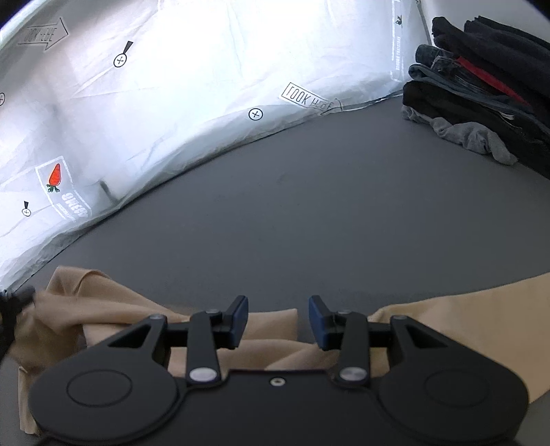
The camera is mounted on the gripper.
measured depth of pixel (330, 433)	38 millimetres
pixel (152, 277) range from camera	292 millimetres
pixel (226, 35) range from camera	340 millimetres
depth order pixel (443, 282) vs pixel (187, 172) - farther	Pixel (187, 172)
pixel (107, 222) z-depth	456 millimetres
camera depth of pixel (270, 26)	350 millimetres
